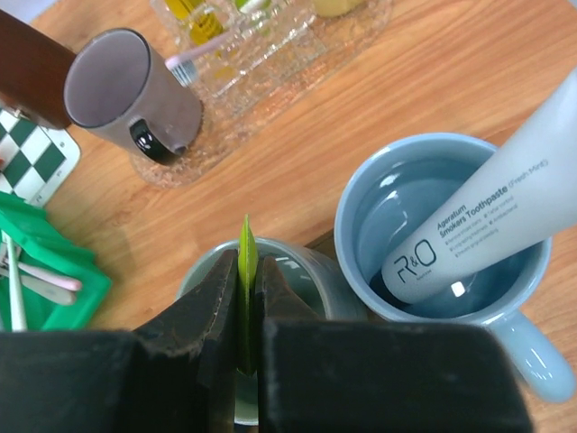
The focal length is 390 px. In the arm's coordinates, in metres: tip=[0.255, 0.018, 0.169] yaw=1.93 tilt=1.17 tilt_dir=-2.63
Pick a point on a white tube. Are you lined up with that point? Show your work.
White tube: pixel (568, 170)
Spot straight below the gripper: (334, 289)
Offset right in the image ~ 0.112 m
Offset up in the image ~ 0.025 m
Image right, in the arm's axes = (cos(yaw), sin(yaw)) = (cos(1.93), sin(1.93)) = (-0.352, 0.936)
Image up, in the arm's axes = (-sin(yaw), cos(yaw)) = (-0.936, -0.352)
Move = offset right * image right + offset up * image up = 0.112 * (-0.352, 0.936) + 0.025 * (-0.936, -0.352) = (-0.063, 0.096) m
Target = tip + move = (0.255, 0.018) + (-0.063, 0.096) = (0.192, 0.114) m
Length of the move = sqrt((-0.063)**2 + 0.096**2) = 0.115 m
Lined up (within 0.02 m)? 0.115 >= 0.02, so no
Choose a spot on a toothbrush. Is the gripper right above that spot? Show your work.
Toothbrush: pixel (180, 65)
Spot straight below the gripper: (334, 289)
Offset right in the image ~ -0.053 m
Offset up in the image ~ 0.116 m
Image right, in the arm's axes = (cos(yaw), sin(yaw)) = (cos(1.93), sin(1.93)) = (-0.352, 0.936)
Image up, in the arm's axes = (-sin(yaw), cos(yaw)) = (-0.936, -0.352)
Move = offset right * image right + offset up * image up = -0.053 * (-0.352, 0.936) + 0.116 * (-0.936, -0.352) = (-0.090, -0.090) m
Target = tip + move = (0.255, 0.018) + (-0.090, -0.090) = (0.165, -0.072) m
Length of the move = sqrt((-0.090)**2 + (-0.090)**2) = 0.127 m
Lined up (within 0.02 m)? 0.127 >= 0.02, so no
